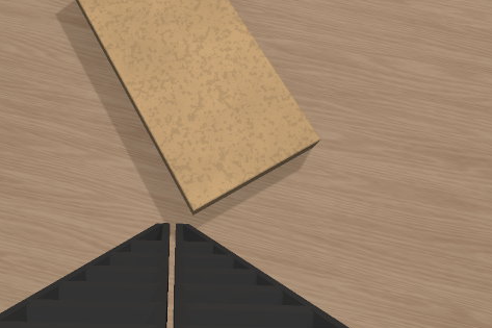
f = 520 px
Operator: Left or right of the gripper: the box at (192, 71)?
(a) left
(b) right
Robot: b
Operator: Does reaching the spot at (488, 59) mean moving the hand left or right?
(a) right
(b) left
Robot: a
Operator: Quick check: fingertips to the box, along the approach axis, how far?
(a) 29.0 centimetres
(b) 13.7 centimetres
Robot: a
Operator: Moving forward 20 centimetres along where it's aimed, does the hand stay short of the spot at (488, 59)?
(a) Yes
(b) No
Robot: a
